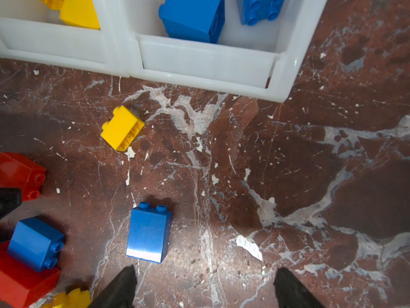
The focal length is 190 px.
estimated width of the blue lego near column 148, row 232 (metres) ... 0.034
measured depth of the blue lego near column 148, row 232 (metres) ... 0.162
